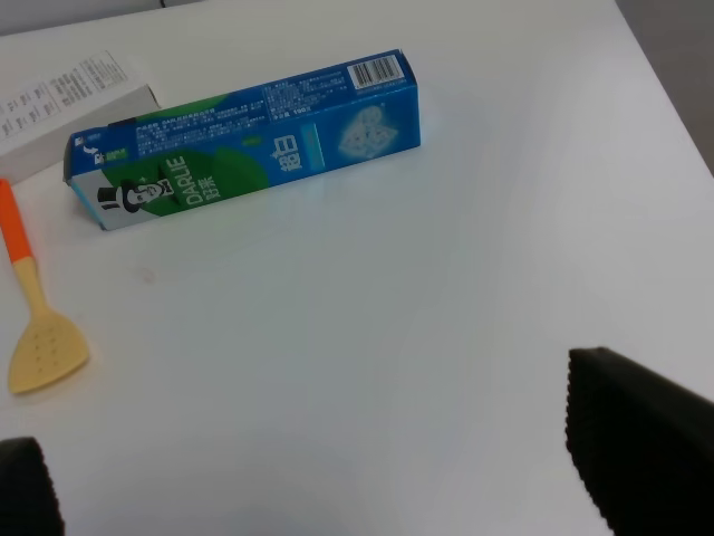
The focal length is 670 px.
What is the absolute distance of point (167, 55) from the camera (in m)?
0.574

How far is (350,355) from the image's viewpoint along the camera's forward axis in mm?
380

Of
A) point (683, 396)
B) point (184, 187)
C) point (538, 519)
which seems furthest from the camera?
point (184, 187)

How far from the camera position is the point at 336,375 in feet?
1.222

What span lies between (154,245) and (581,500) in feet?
0.965

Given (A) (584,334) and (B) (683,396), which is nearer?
(B) (683,396)

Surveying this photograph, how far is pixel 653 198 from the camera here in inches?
17.32

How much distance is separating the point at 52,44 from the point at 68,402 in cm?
36.7

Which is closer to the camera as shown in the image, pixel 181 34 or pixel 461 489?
pixel 461 489

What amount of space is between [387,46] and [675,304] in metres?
0.313

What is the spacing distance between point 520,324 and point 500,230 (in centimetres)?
7.2

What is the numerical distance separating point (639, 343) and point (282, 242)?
0.220 meters

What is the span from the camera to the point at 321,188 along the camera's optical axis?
0.463 metres

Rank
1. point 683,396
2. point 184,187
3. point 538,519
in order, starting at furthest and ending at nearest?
point 184,187 > point 538,519 > point 683,396

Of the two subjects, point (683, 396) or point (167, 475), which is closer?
point (683, 396)

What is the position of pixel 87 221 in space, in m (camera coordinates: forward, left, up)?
(0.457, 0.179, 0.035)

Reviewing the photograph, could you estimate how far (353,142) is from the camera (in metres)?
0.457

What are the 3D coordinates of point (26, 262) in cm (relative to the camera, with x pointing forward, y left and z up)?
(43.5, 21.0, 0.6)

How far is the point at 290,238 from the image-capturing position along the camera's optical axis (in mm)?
437

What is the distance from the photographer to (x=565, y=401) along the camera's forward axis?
0.354m

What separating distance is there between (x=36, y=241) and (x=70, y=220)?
0.026m

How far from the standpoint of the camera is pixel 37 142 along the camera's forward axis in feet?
1.627

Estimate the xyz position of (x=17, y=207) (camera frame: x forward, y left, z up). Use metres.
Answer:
(0.470, 0.233, 0.046)
